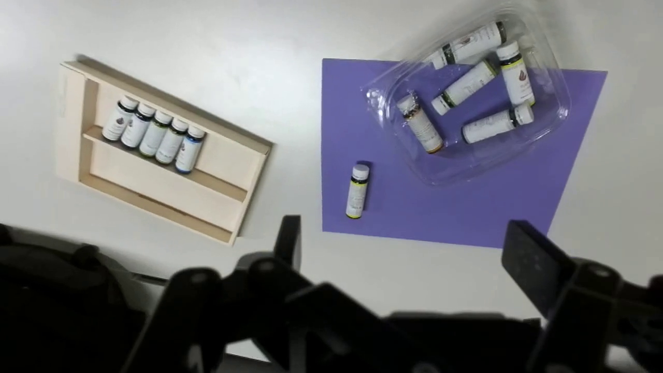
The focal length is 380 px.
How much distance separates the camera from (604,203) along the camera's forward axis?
516 millimetres

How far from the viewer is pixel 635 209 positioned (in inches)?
20.24

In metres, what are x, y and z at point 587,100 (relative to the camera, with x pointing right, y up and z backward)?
(0.301, 0.105, -0.451)

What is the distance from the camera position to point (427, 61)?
0.449 m

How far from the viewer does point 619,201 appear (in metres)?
0.511

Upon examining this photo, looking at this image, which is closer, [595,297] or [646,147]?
[595,297]

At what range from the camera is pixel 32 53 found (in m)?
0.509

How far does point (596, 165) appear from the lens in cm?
49.0

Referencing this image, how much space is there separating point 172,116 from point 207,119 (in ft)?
0.147

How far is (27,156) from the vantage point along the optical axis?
59.4 centimetres

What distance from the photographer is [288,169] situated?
0.549m

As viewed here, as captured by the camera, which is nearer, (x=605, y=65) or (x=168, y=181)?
(x=605, y=65)

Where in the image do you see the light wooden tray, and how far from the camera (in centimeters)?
(157,182), 58.5 centimeters

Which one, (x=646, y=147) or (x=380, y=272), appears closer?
(x=646, y=147)

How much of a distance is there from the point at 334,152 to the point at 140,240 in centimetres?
38.4

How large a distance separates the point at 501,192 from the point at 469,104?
139 mm

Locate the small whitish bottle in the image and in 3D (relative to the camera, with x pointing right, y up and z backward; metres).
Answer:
(356, 192), at (0.032, -0.006, -0.523)

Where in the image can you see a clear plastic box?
(461, 155)

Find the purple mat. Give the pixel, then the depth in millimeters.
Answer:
[440,218], 556 millimeters

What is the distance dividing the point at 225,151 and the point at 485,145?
35.5cm

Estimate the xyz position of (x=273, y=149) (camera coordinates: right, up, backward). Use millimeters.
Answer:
(-85, 55, -536)
